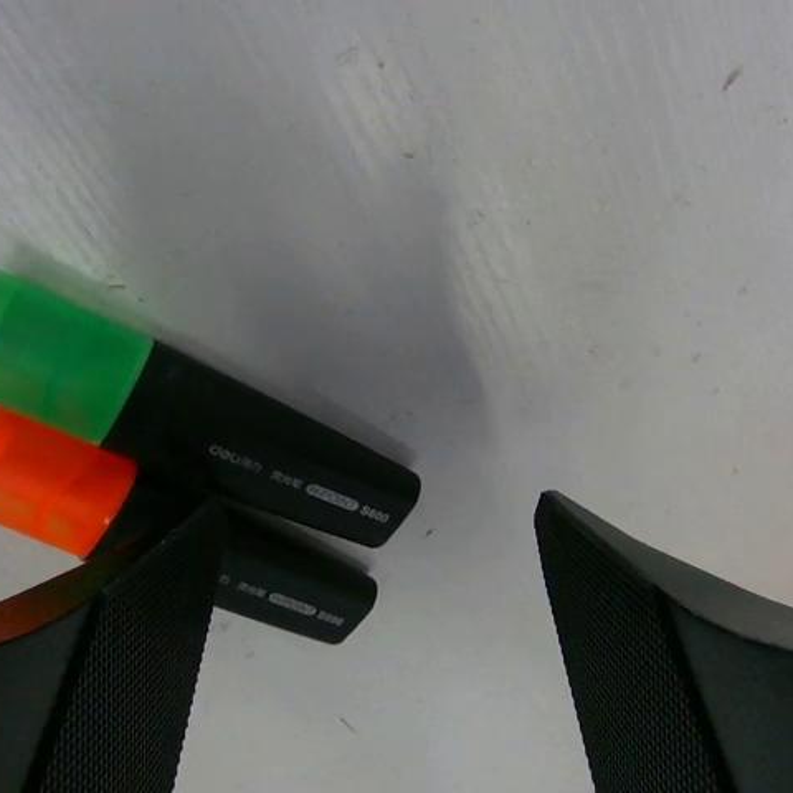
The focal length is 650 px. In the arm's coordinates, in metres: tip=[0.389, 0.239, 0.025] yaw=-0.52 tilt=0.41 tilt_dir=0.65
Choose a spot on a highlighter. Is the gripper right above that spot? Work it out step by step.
Highlighter: pixel (33, 354)
Where the gripper would land: (375, 468)
Error right in the image: about -0.066 m
Error up in the image: about 0.037 m
Image right, in the arm's axes = (cos(yaw), sin(yaw)) = (cos(-0.52), sin(-0.52)) = (0.868, -0.497)
Image up, in the arm's axes = (-sin(yaw), cos(yaw)) = (0.497, 0.868)
Move = error right * image right + error up * image up = -0.066 * (0.868, -0.497) + 0.037 * (0.497, 0.868) = (-0.039, 0.065) m
New position = tip + move = (0.389, 0.239) + (-0.039, 0.065) = (0.350, 0.304) m
Distance to move = sqrt((-0.039)^2 + 0.065^2) = 0.076 m
Lined up (within 0.02 m)? 0.076 >= 0.02, so no
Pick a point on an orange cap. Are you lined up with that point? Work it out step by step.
Orange cap: pixel (33, 479)
Where the gripper would land: (375, 468)
Error right in the image: about -0.073 m
Error up in the image: about 0.009 m
Image right, in the arm's axes = (cos(yaw), sin(yaw)) = (cos(-0.52), sin(-0.52)) = (0.868, -0.497)
Image up, in the arm's axes = (-sin(yaw), cos(yaw)) = (0.497, 0.868)
Move = error right * image right + error up * image up = -0.073 * (0.868, -0.497) + 0.009 * (0.497, 0.868) = (-0.059, 0.044) m
New position = tip + move = (0.389, 0.239) + (-0.059, 0.044) = (0.330, 0.283) m
Distance to move = sqrt((-0.059)^2 + 0.044^2) = 0.074 m
Lined up (within 0.02 m)? 0.074 >= 0.02, so no
